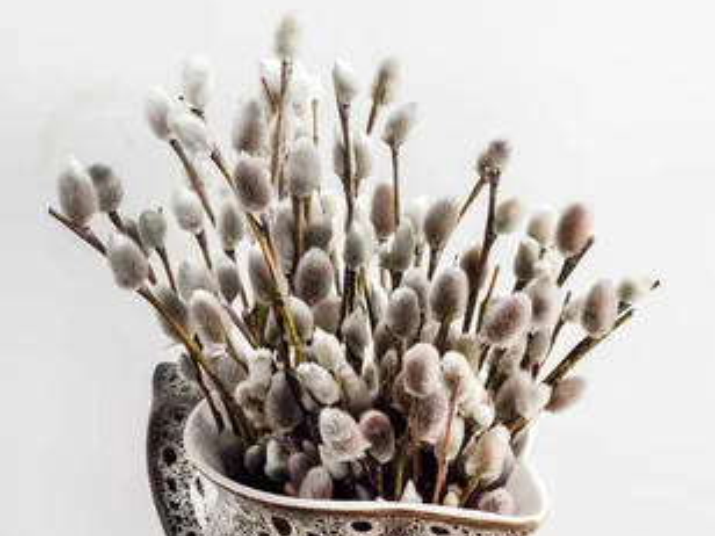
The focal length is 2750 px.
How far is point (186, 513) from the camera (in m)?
0.904
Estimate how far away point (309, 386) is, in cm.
78.3
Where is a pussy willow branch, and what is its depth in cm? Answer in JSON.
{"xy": [168, 323], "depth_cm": 80.3}
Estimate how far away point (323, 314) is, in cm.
80.5
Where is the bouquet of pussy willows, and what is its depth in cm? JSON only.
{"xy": [351, 288], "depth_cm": 81.5}
